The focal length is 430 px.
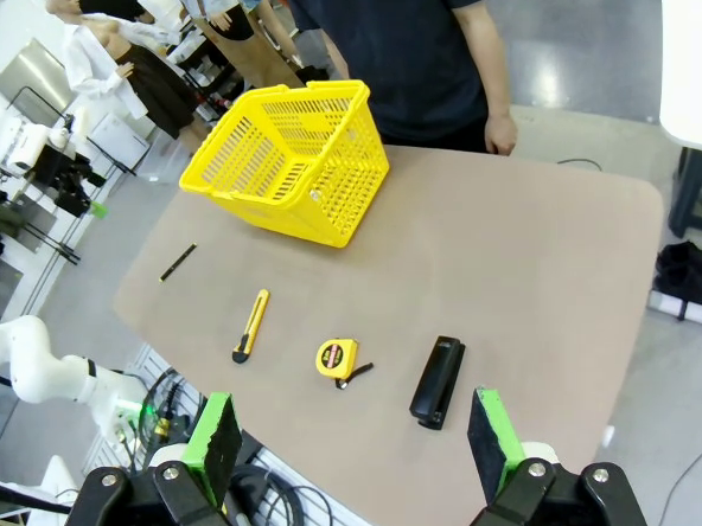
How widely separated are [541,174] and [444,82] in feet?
1.097

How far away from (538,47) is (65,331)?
13.215 ft

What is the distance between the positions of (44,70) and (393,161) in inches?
152.06

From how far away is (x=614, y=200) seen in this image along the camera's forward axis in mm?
551

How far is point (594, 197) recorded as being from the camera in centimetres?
57.0

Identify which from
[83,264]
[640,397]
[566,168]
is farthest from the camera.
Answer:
[83,264]

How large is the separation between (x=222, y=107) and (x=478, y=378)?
10.076 ft

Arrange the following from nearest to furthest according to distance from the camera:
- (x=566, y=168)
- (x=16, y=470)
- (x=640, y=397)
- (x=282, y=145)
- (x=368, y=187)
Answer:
1. (x=566, y=168)
2. (x=368, y=187)
3. (x=282, y=145)
4. (x=640, y=397)
5. (x=16, y=470)

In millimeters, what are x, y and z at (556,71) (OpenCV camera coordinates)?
(1073, -1001, 1924)

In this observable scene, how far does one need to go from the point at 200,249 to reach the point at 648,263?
90.7 centimetres

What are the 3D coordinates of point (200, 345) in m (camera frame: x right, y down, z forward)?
(-0.301, 0.165, 0.821)

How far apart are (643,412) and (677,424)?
0.420ft

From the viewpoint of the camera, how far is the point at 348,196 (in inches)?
28.26

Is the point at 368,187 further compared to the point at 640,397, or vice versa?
the point at 640,397

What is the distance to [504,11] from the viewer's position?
2.377 metres

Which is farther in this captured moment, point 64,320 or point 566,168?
point 64,320

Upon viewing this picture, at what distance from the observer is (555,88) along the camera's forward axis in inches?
73.98

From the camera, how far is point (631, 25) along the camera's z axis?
183.3cm

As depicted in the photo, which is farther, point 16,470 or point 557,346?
point 16,470

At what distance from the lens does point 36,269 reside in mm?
3516

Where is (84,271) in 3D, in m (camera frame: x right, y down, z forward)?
(-2.391, 0.073, 3.373)

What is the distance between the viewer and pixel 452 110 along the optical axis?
894mm

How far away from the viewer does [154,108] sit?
2.093 m
